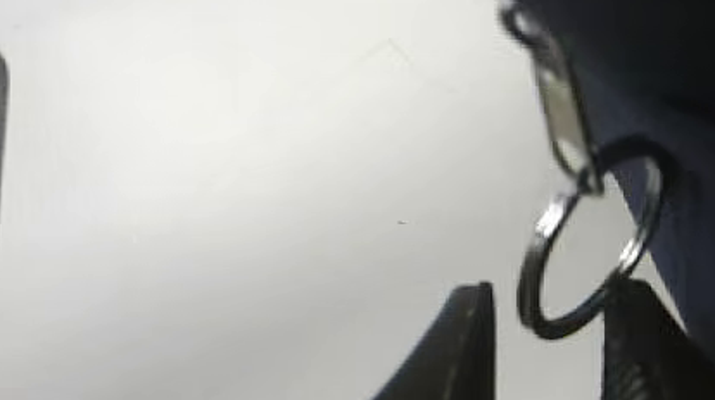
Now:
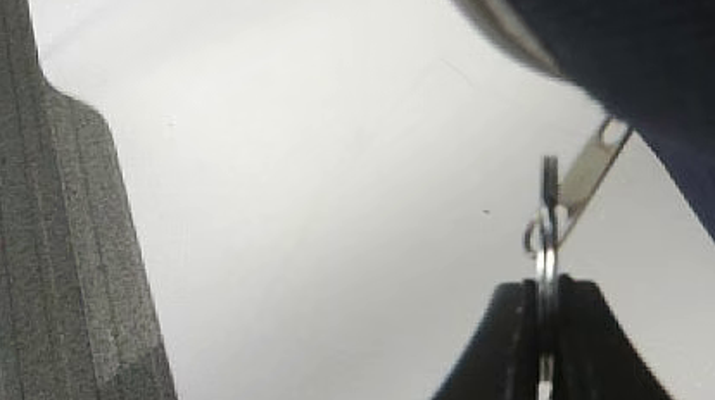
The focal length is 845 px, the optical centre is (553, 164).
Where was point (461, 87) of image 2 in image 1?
[414, 77]
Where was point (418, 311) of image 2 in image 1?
[302, 333]
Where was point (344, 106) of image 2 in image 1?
[278, 83]
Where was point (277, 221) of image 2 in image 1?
[168, 203]
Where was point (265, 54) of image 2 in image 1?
[207, 18]
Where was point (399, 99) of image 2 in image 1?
[341, 83]
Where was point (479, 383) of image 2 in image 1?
on the gripper
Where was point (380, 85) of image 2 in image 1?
[324, 65]
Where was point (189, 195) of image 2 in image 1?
[80, 161]
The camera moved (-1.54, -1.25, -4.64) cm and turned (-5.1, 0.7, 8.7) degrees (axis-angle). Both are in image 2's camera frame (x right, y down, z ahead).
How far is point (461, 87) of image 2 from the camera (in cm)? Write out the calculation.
In image 1: (414, 77)
Lens distortion: small
Corrected for the turn = (414, 77) rotated by (5.1, -0.7, -8.7) degrees = (384, 23)
Parallax in x = 384 - 461 = -77 px
Pixels from centre = 384 - 553 = -169 px
Depth = (focal length * move right - pixels from centre * move ahead) / parallax = (845 * (-1.54) - (-169) * (-4.64)) / (-77) = (-1301.3 - 784.16) / (-77) = -2085.46 / (-77) = 27.1 cm
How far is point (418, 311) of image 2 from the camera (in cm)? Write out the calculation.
In image 1: (302, 333)
Lens distortion: small
Corrected for the turn = (302, 333) rotated by (5.1, -0.7, -8.7) degrees = (317, 293)
Parallax in x = 317 - 418 = -101 px
Pixels from centre = 317 - 553 = -236 px
Depth = (focal length * move right - pixels from centre * move ahead) / parallax = (845 * (-1.54) - (-236) * (-4.64)) / (-101) = (-1301.3 - 1095.04) / (-101) = -2396.34 / (-101) = 23.7 cm
